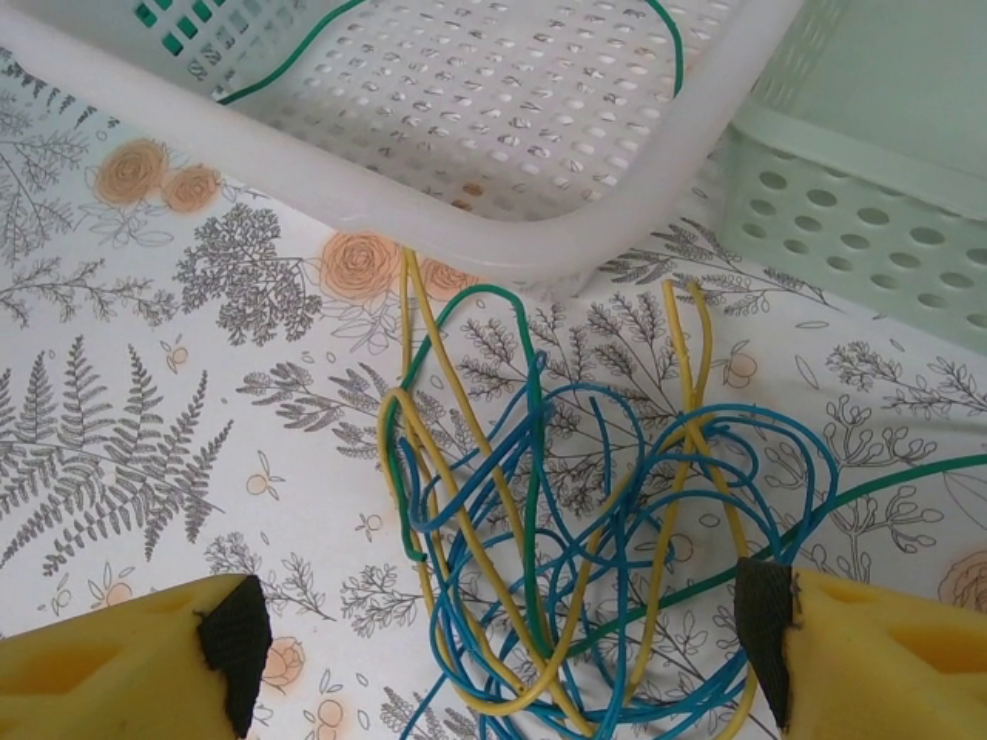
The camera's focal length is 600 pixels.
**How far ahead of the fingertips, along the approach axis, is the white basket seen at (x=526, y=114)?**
22.1 centimetres.

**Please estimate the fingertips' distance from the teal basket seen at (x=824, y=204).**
15.3 centimetres.

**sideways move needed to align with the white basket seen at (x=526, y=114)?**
1.3 centimetres to the right.

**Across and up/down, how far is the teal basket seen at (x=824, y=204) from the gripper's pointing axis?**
9.7 centimetres to the right, 4.1 centimetres up.

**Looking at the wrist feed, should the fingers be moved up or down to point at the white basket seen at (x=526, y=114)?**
Up.

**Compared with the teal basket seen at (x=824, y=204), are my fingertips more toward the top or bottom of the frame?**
Bottom.

